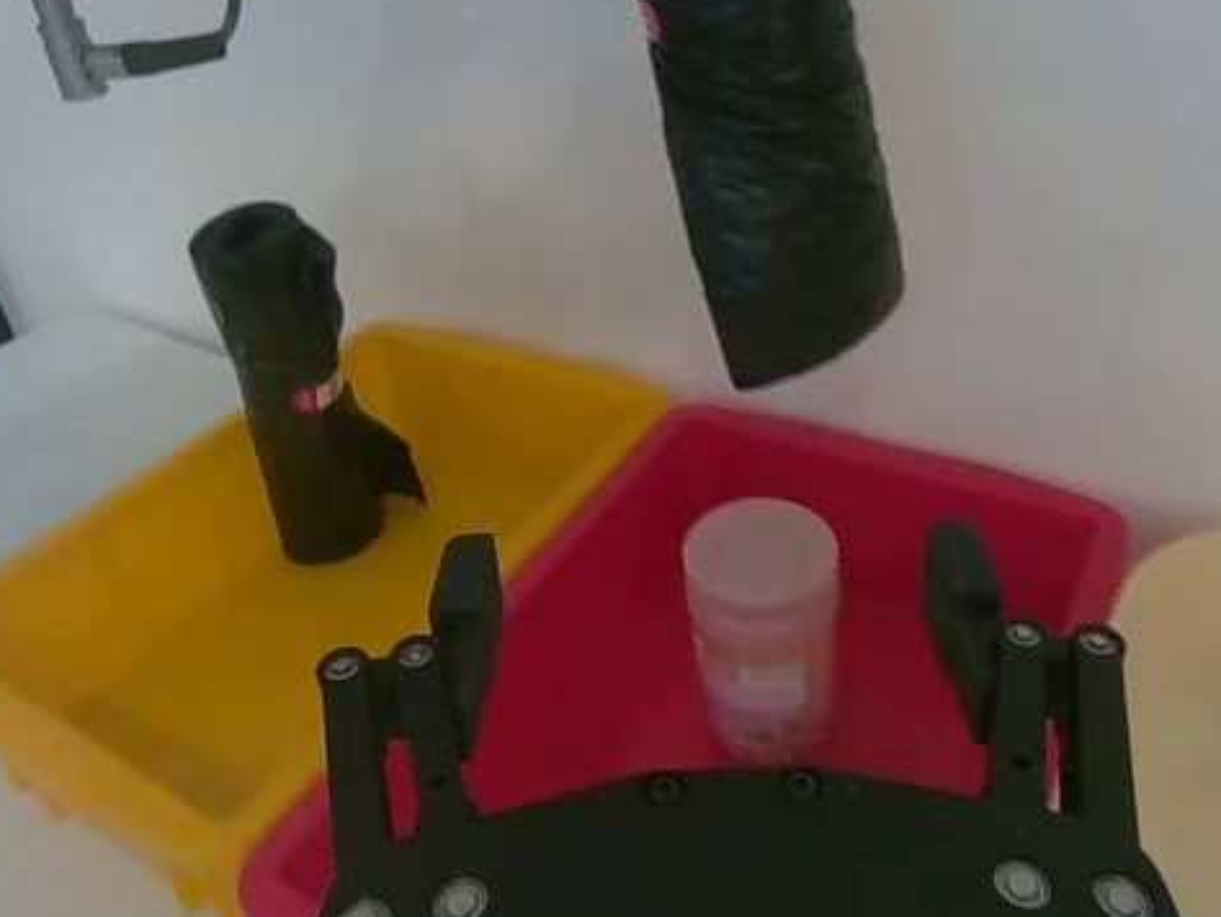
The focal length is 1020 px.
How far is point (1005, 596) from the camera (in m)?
0.375
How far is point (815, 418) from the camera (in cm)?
41.8
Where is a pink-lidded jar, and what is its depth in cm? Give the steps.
Location: (761, 557)
Opposite edges: (696, 632), (833, 632)
Size in pixels = 833 - 696 = 137 px
Real size ≈ 4.3 cm
Distance from the camera = focal length * real size / size in pixels = 1020 * 4.3 / 137 = 32.0 cm
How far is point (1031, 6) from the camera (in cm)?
29.9
